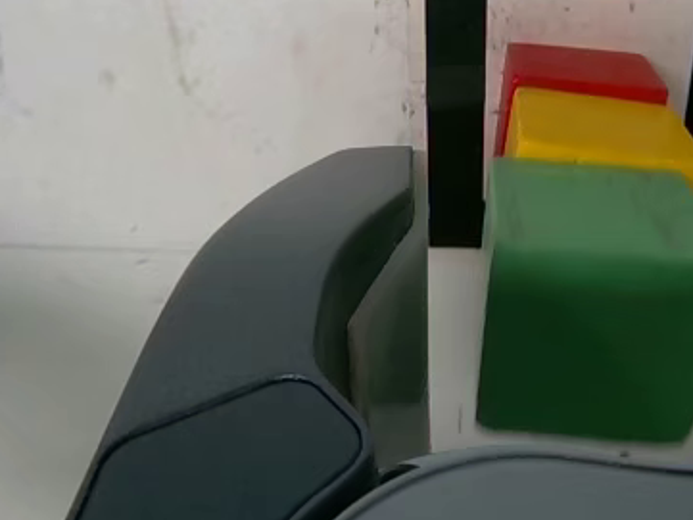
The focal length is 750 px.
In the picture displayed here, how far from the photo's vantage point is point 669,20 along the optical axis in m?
0.208

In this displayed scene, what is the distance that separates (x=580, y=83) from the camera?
18.1cm

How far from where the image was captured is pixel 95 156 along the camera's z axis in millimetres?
258

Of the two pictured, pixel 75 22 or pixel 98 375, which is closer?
pixel 75 22

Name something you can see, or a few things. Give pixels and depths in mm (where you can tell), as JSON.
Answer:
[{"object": "yellow cube", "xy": [607, 139], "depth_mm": 153}, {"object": "red cube", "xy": [578, 73], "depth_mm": 187}, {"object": "green cube", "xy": [601, 298]}]

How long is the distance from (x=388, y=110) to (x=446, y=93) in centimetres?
1.9

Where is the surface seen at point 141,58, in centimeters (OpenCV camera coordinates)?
(-6.4, -6.3, 23.9)

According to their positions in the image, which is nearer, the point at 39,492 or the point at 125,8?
the point at 125,8

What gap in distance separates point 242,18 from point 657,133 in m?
0.129

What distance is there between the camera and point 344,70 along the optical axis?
0.755ft

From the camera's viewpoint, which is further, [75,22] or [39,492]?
[39,492]

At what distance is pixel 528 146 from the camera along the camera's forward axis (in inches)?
5.87

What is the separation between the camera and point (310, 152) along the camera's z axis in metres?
0.245

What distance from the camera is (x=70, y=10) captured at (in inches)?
9.24

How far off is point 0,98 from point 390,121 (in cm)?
12.9

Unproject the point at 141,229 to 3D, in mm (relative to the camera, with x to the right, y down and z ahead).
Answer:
(-72, -11, 270)

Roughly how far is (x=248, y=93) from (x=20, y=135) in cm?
8.2

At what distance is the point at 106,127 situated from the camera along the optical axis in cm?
25.2
